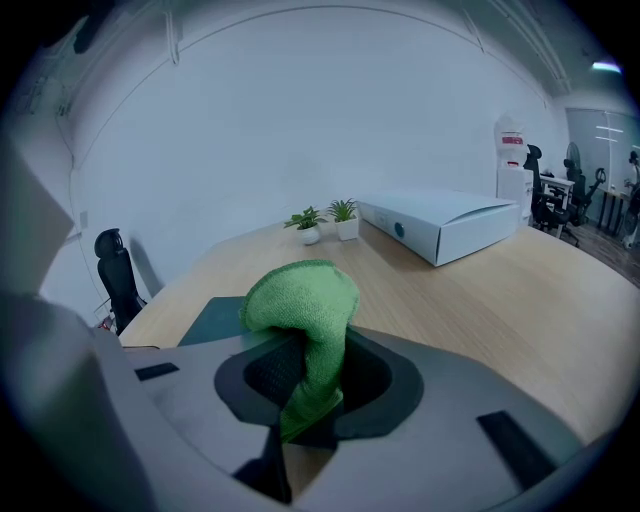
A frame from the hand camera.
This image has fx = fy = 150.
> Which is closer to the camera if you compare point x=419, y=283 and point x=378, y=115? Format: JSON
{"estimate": "point x=419, y=283"}
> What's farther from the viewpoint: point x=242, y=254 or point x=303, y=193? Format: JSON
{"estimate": "point x=303, y=193"}
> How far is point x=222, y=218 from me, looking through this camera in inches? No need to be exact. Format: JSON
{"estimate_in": 31}
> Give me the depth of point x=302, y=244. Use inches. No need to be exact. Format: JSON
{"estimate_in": 15}
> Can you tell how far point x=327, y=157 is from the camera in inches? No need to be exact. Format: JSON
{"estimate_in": 28}
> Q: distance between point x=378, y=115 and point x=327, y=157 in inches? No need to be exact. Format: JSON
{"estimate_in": 15}
